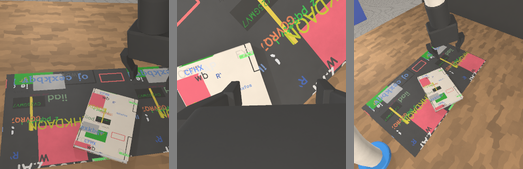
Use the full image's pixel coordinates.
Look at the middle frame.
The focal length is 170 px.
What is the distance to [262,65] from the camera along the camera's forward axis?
277mm

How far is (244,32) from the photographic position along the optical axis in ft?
0.850

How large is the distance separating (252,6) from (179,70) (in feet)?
0.449

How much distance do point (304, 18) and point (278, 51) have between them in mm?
65

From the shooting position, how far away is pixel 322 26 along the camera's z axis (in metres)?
0.273

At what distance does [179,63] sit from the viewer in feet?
0.850

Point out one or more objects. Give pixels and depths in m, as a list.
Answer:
- book (219,75): 0.259 m

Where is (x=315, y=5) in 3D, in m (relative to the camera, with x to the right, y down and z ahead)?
(0.084, -0.123, 0.262)

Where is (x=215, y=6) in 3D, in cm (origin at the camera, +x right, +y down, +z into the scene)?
(-6.4, -10.8, 24.5)

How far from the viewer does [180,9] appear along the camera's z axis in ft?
0.788

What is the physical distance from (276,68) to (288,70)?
0.068 feet

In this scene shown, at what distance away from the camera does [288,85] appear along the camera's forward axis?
0.961 feet

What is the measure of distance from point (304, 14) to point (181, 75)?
0.204 metres

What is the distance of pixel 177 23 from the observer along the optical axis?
9.63 inches

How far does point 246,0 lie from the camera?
247 millimetres
